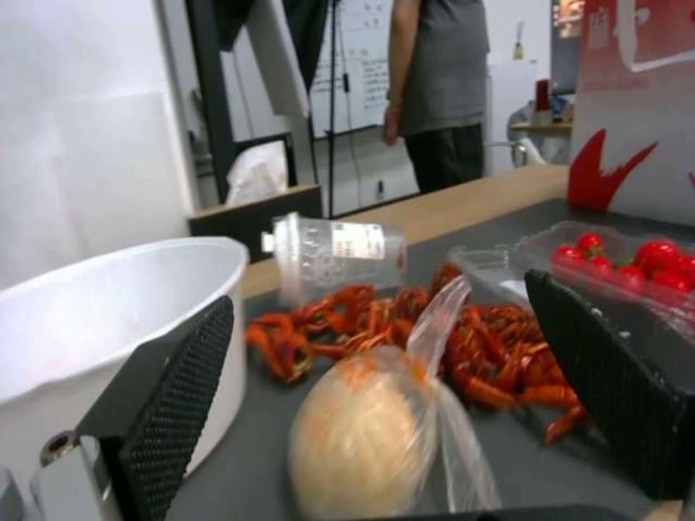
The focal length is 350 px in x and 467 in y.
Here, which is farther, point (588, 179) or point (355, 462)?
point (588, 179)

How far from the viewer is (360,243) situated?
431 mm

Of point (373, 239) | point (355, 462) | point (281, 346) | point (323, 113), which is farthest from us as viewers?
point (323, 113)

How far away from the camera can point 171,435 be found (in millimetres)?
82

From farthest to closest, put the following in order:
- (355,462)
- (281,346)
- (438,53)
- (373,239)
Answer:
(438,53) → (373,239) → (281,346) → (355,462)

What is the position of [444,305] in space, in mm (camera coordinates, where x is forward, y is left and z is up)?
(280, -77, -25)

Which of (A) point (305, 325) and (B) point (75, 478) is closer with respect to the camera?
(B) point (75, 478)

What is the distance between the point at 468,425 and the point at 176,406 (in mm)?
194

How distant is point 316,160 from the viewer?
2.640 m

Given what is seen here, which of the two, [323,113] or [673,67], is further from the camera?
[323,113]

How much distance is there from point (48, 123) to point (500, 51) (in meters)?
3.275

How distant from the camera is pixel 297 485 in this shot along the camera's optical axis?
204 millimetres

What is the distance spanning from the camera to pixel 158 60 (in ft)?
1.920

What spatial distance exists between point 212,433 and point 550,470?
0.765 ft

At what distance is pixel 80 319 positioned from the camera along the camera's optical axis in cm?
33.3

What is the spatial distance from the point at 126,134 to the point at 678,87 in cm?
81.6

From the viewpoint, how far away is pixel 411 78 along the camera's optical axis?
1239mm

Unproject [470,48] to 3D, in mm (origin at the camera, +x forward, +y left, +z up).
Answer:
(1164, -410, 535)

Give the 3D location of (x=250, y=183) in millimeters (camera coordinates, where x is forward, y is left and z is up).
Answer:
(632, 173, 108)

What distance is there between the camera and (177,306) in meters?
0.391

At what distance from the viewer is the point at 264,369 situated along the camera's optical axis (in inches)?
13.63

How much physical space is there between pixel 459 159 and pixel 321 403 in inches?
46.93

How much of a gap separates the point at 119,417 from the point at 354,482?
14.3 centimetres
